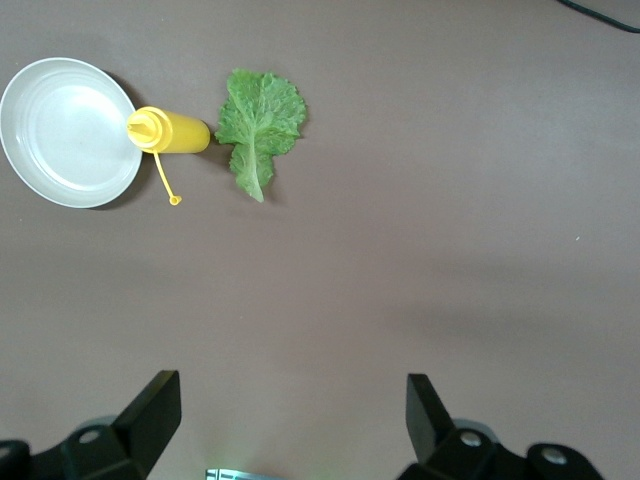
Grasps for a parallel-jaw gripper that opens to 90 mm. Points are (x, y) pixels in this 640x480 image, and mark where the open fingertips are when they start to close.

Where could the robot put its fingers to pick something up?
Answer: [[131, 109], [172, 160]]

